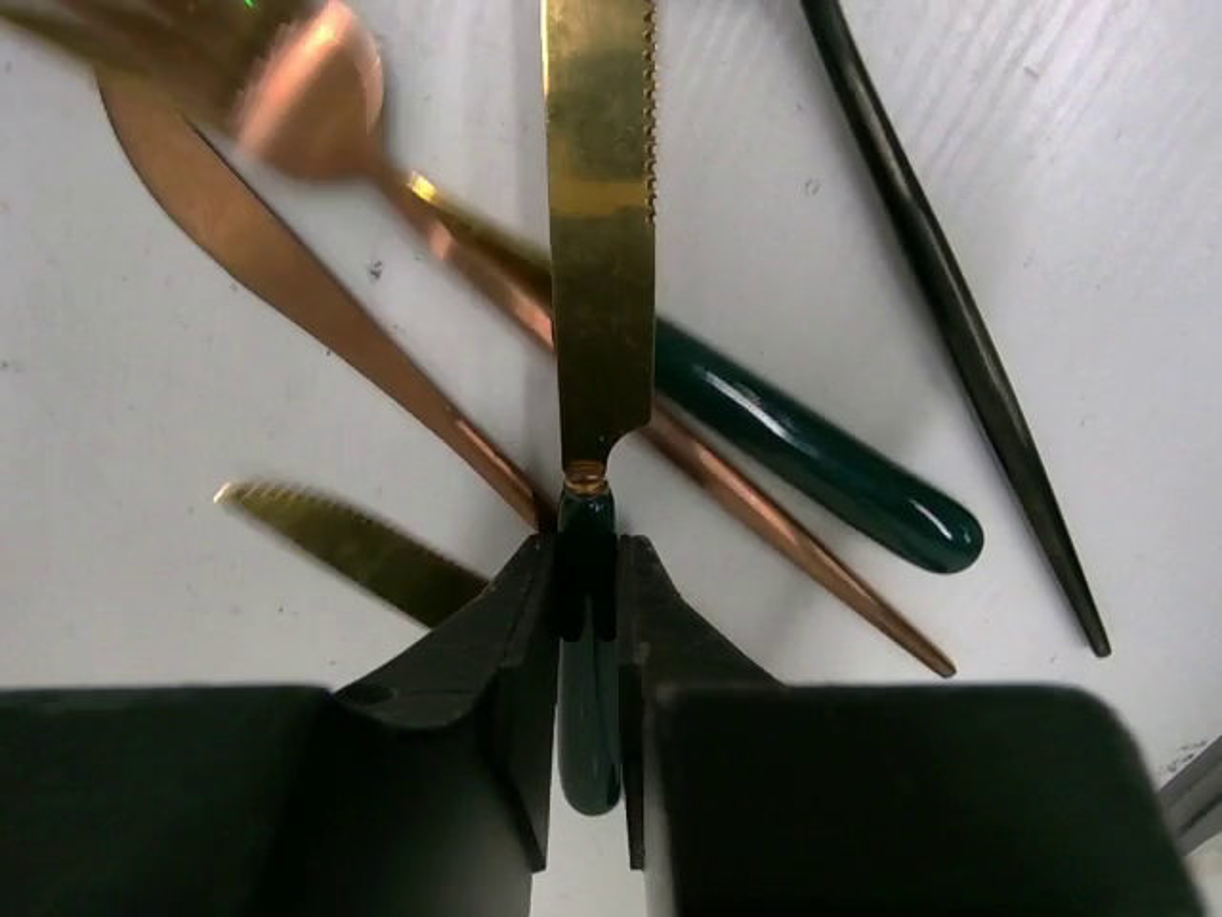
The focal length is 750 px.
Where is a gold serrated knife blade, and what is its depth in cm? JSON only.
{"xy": [596, 39], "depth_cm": 9.9}
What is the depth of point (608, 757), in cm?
14.9
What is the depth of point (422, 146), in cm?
11.6
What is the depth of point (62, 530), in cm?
15.4
